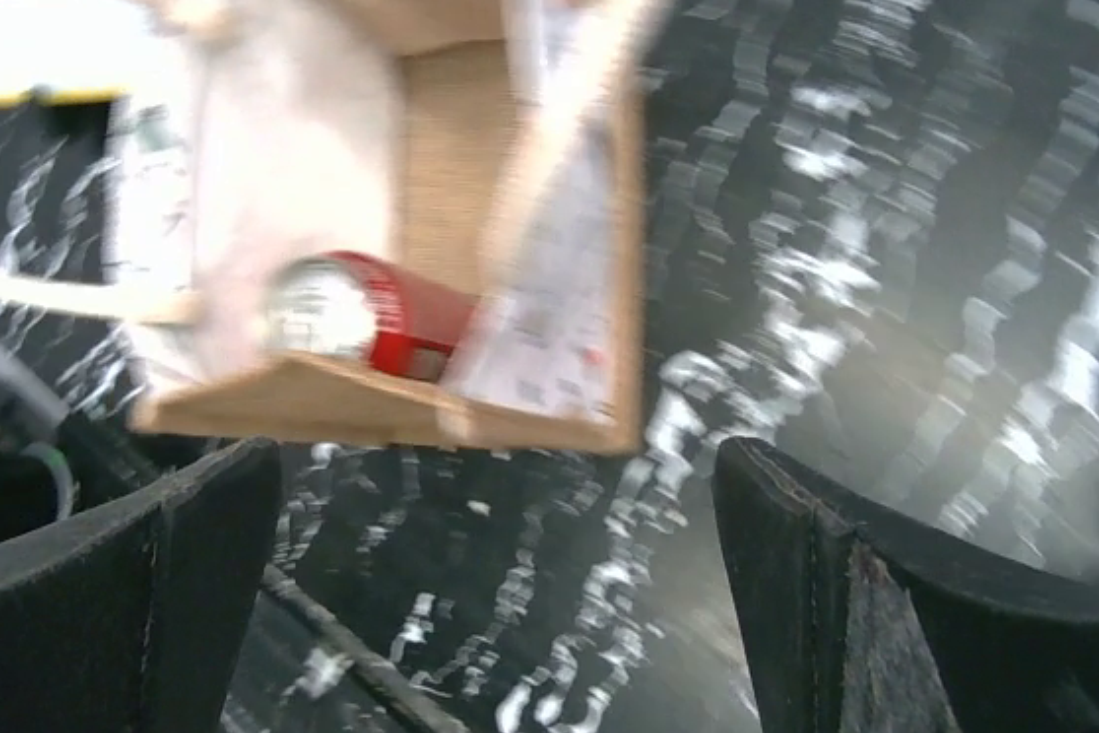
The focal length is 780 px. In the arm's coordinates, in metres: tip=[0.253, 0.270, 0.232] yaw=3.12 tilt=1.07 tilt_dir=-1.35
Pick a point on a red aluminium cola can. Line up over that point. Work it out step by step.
Red aluminium cola can: at (357, 306)
Going straight down, the gripper lands at: (704, 461)
Gap right in the picture: about -0.104 m
Gap up in the picture: about 0.056 m
Picture right, in the arm's axes = (cos(yaw), sin(yaw)) = (cos(3.12), sin(3.12)) = (-1.000, 0.022)
Picture up, in the arm's axes = (-sin(yaw), cos(yaw)) = (-0.022, -1.000)
Move = gap right * picture right + gap up * picture up = -0.104 * (-1.000, 0.022) + 0.056 * (-0.022, -1.000) = (0.103, -0.058) m
Goal = tip + move = (0.253, 0.270) + (0.103, -0.058) = (0.356, 0.212) m
Length of the move = sqrt(0.103^2 + (-0.058)^2) = 0.118 m
Lined up before moving (within 0.02 m)? 0.118 >= 0.02, so no
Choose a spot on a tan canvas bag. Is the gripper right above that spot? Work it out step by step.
Tan canvas bag: at (349, 58)
Going straight down, the gripper lands at: (704, 461)
Gap right in the picture: about -0.161 m
Gap up in the picture: about 0.201 m
Picture right, in the arm's axes = (cos(yaw), sin(yaw)) = (cos(3.12), sin(3.12)) = (-1.000, 0.022)
Picture up, in the arm's axes = (-sin(yaw), cos(yaw)) = (-0.022, -1.000)
Move = gap right * picture right + gap up * picture up = -0.161 * (-1.000, 0.022) + 0.201 * (-0.022, -1.000) = (0.157, -0.205) m
Goal = tip + move = (0.253, 0.270) + (0.157, -0.205) = (0.410, 0.065) m
Length of the move = sqrt(0.157^2 + (-0.205)^2) = 0.258 m
Lined up (within 0.02 m)? 0.258 >= 0.02, so no
